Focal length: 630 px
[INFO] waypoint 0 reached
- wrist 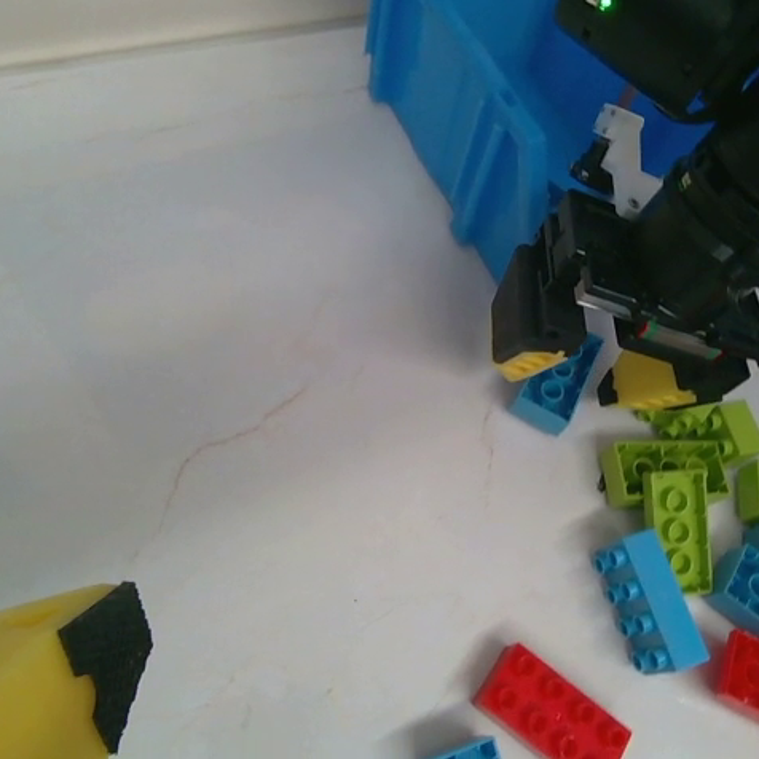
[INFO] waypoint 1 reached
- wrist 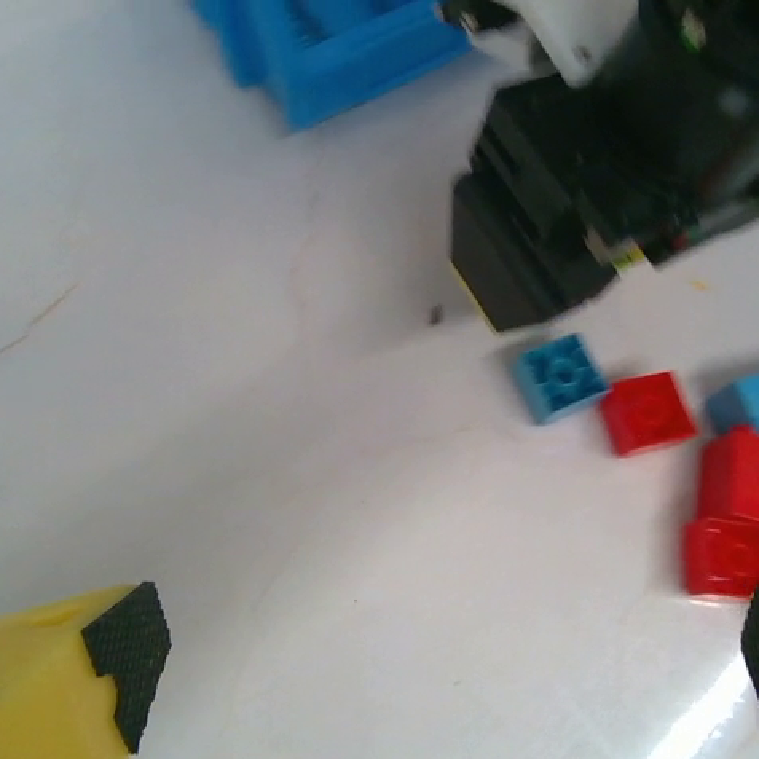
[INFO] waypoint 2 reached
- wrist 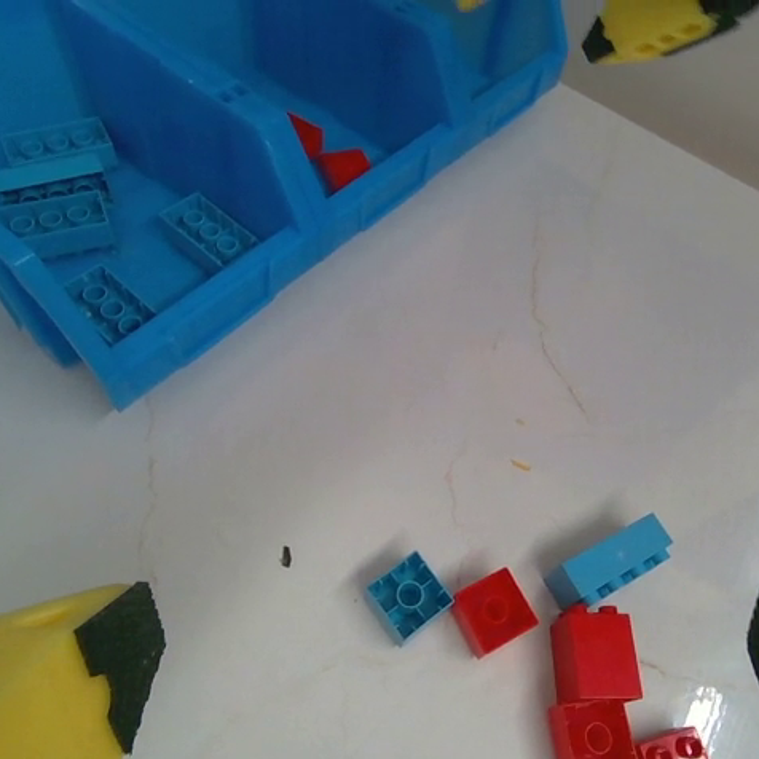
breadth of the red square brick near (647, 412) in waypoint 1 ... 3.7 centimetres.
